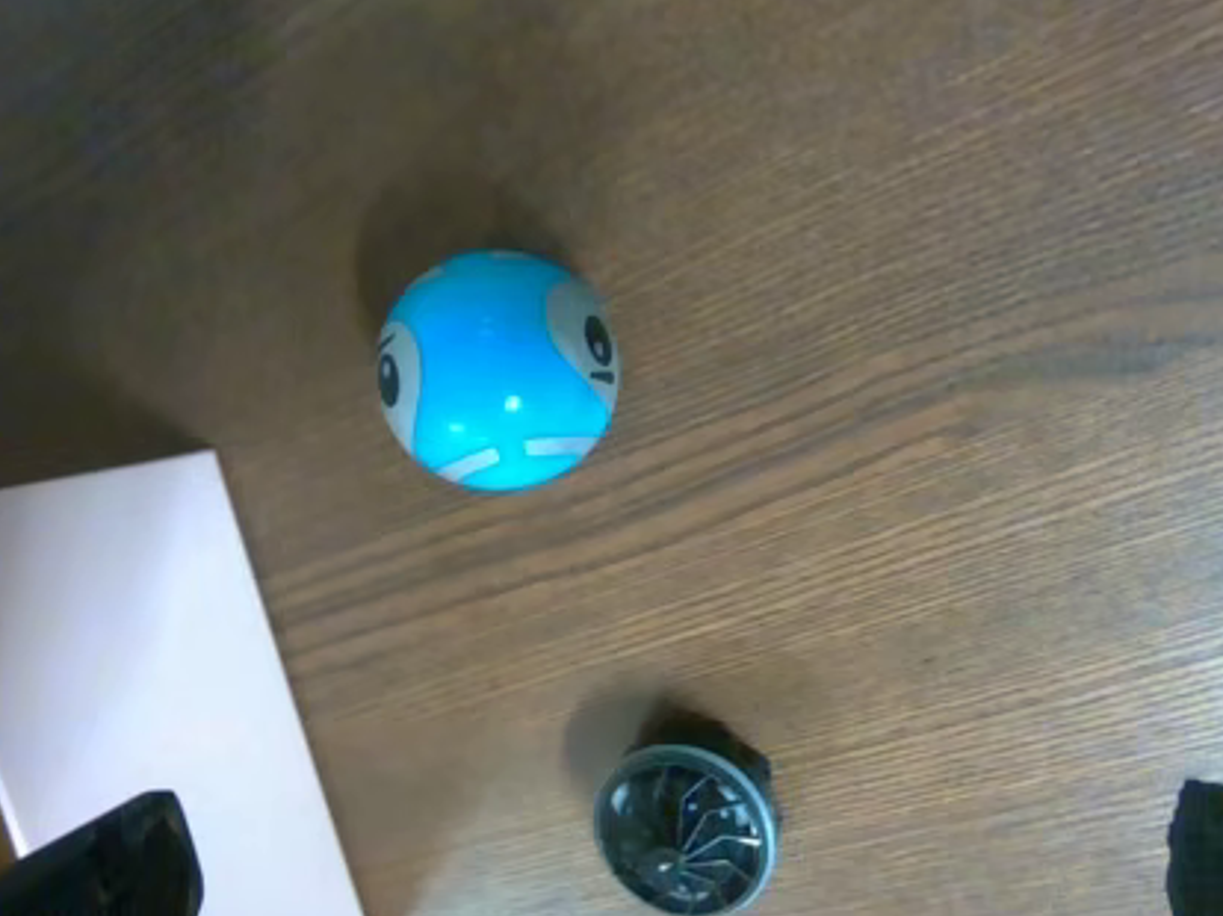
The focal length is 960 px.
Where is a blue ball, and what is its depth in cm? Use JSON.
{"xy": [497, 353], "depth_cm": 22.0}
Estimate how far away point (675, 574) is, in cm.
27.8
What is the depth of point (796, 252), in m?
0.253
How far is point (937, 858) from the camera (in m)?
0.271
